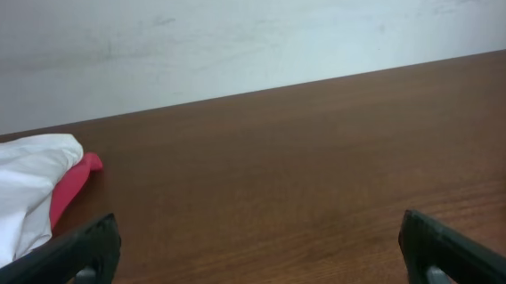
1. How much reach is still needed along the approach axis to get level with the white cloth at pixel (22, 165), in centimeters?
around 19.1 centimeters
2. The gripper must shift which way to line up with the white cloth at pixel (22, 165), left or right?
left
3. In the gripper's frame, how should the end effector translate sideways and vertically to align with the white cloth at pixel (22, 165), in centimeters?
left 26.3 centimeters; down 10.7 centimeters
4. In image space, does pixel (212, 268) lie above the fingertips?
no
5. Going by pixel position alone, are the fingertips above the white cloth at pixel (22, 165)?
no
